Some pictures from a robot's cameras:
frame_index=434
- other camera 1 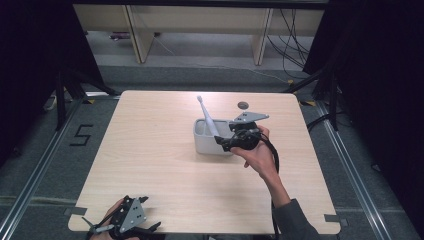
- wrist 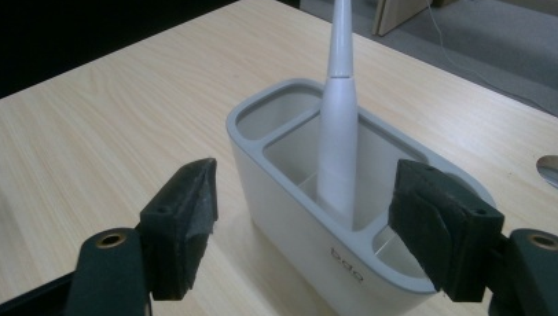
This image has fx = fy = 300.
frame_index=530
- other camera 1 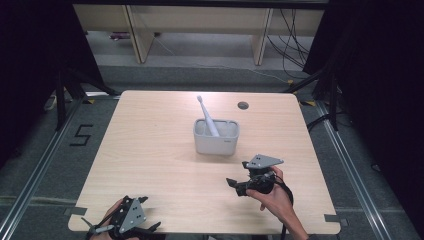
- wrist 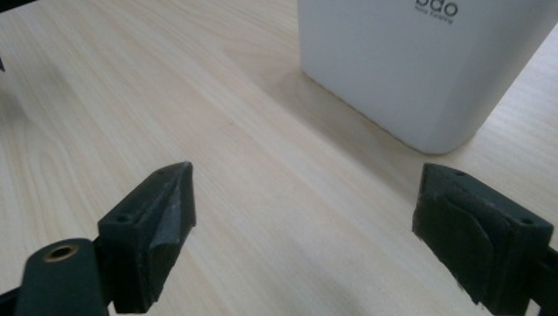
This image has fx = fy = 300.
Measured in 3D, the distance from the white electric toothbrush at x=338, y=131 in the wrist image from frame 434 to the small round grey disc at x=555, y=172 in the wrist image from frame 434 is 11.1 inches.
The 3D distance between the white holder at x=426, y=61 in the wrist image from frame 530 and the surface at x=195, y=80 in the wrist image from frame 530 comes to 7.3 inches.
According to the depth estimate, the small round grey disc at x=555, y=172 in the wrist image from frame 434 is 12.1 inches from the camera.
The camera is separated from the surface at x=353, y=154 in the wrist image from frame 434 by 7.3 inches.
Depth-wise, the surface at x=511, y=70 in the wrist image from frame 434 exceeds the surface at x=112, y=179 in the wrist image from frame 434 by 44.7 inches.
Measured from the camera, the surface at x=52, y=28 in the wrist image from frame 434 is 19.3 inches away.
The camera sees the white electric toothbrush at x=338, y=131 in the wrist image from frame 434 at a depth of 7.0 inches.
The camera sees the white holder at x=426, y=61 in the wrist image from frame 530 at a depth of 6.0 inches.
